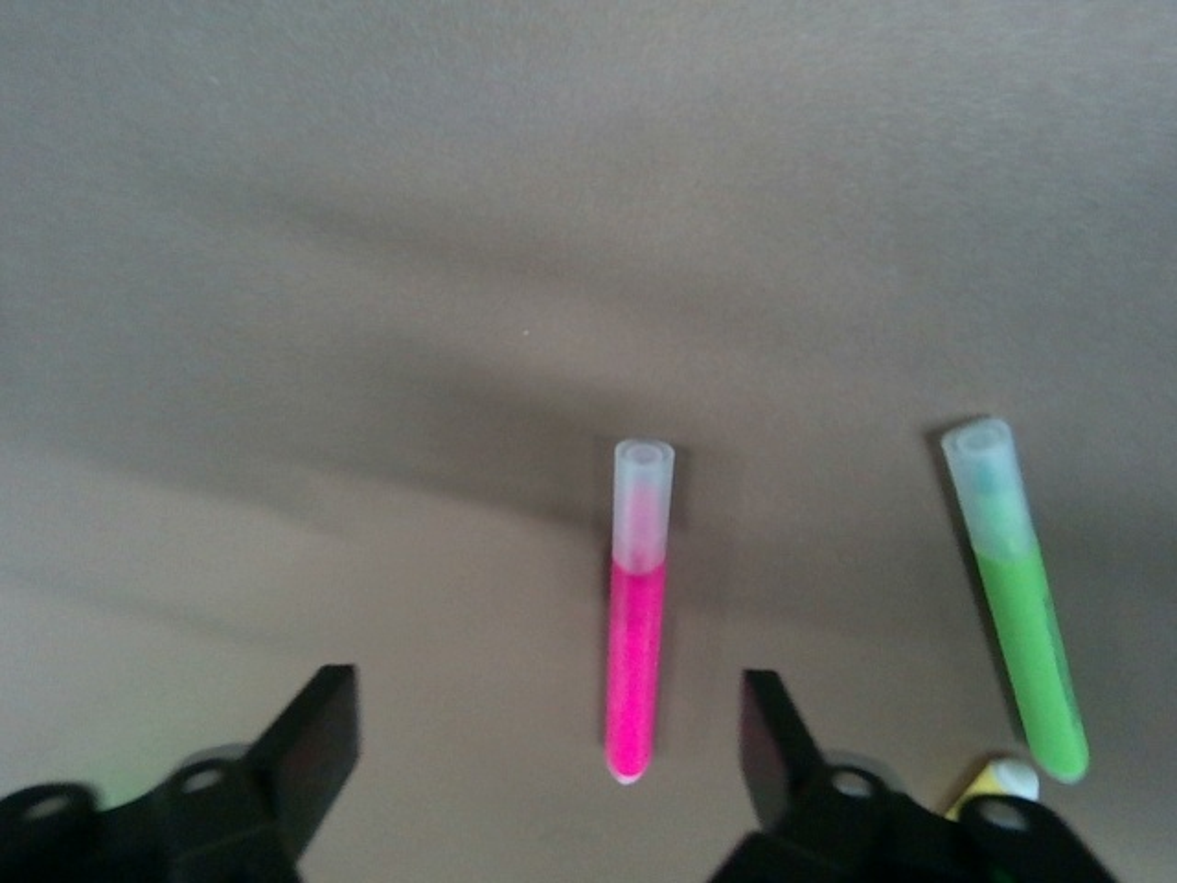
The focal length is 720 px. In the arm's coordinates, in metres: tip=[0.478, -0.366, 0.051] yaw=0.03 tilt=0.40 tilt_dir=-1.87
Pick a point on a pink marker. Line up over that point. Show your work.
Pink marker: at (644, 464)
Where the gripper would land: (585, 566)
Gap right in the image: about 0.018 m
Gap up in the image: about 0.040 m
Image right, in the arm's axes = (cos(yaw), sin(yaw)) = (cos(0.03), sin(0.03)) = (1.000, 0.030)
Image up, in the arm's axes = (-sin(yaw), cos(yaw)) = (-0.030, 1.000)
Move = gap right * image right + gap up * image up = 0.018 * (1.000, 0.030) + 0.040 * (-0.030, 1.000) = (0.017, 0.041) m
Target = tip + move = (0.478, -0.366) + (0.017, 0.041) = (0.495, -0.325) m
Distance to move = sqrt(0.017^2 + 0.041^2) = 0.044 m
Lined up to begin with (within 0.02 m)? 0.044 >= 0.02, so no
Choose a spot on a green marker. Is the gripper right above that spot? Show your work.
Green marker: at (979, 449)
Where the gripper would land: (585, 566)
Gap right in the image: about 0.100 m
Gap up in the image: about 0.048 m
Image right, in the arm's axes = (cos(yaw), sin(yaw)) = (cos(0.03), sin(0.03)) = (1.000, 0.030)
Image up, in the arm's axes = (-sin(yaw), cos(yaw)) = (-0.030, 1.000)
Move = gap right * image right + gap up * image up = 0.100 * (1.000, 0.030) + 0.048 * (-0.030, 1.000) = (0.099, 0.051) m
Target = tip + move = (0.478, -0.366) + (0.099, 0.051) = (0.577, -0.315) m
Distance to move = sqrt(0.099^2 + 0.051^2) = 0.111 m
Lined up (within 0.02 m)? 0.111 >= 0.02, so no
